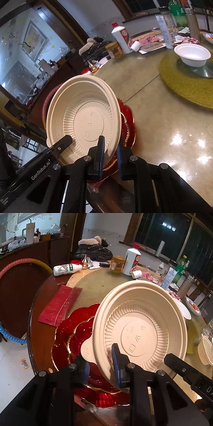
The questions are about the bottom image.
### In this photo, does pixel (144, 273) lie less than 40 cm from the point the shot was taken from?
No.

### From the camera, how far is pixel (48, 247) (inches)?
31.9

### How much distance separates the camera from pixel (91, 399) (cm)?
10.8

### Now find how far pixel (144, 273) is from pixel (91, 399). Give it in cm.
62.1

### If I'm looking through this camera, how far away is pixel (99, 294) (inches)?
14.5

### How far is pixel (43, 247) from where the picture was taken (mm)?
749

